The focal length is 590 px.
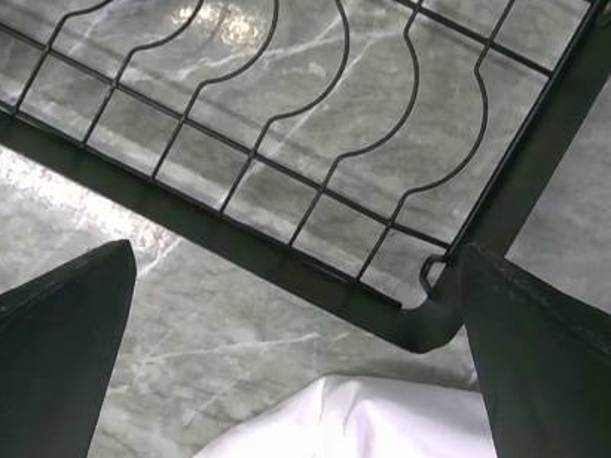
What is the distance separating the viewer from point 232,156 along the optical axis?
0.954 feet

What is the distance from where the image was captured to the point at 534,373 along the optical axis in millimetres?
100

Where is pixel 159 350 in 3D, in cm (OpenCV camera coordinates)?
(-7.7, 6.3, 31.4)

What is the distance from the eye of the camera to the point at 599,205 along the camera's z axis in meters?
0.285

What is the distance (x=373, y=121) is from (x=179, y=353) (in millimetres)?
157

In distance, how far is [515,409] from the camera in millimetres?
110

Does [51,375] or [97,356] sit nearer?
[51,375]

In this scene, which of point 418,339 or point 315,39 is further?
point 315,39

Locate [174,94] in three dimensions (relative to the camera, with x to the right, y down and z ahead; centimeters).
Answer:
(-6.5, -6.7, 28.6)

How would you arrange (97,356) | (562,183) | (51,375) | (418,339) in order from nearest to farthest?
(51,375), (97,356), (418,339), (562,183)

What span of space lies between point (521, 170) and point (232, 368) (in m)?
0.176

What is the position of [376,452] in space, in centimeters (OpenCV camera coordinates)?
(3.5, 10.9, 29.2)

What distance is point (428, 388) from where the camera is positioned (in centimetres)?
29.3

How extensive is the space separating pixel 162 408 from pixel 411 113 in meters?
0.202

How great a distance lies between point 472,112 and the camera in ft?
0.914

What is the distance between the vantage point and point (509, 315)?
4.42 inches

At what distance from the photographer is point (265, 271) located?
0.293m

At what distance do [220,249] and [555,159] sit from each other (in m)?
0.160

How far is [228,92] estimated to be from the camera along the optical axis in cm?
28.4

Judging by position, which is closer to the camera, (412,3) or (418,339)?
(418,339)

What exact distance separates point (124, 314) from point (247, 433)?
0.175m

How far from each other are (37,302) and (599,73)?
0.207 m

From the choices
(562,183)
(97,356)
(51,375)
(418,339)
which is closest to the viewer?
(51,375)
